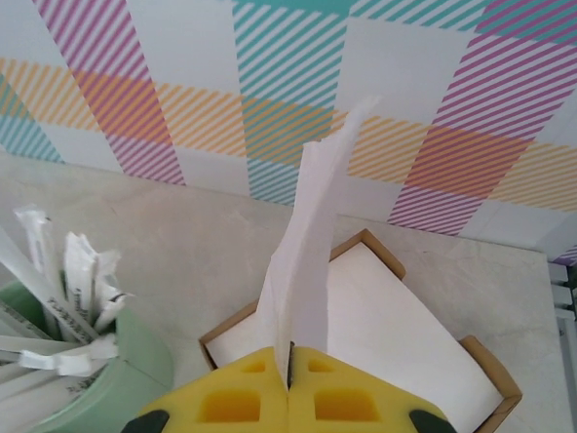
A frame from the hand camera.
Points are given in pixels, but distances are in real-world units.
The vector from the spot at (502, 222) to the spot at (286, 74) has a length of 29.9 cm.
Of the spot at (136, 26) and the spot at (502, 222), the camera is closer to the spot at (136, 26).
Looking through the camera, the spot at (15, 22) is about 34.0 cm away.
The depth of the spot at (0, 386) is 18.8 cm.
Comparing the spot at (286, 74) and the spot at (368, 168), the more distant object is the spot at (368, 168).
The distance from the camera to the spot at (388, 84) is 31.9 cm.
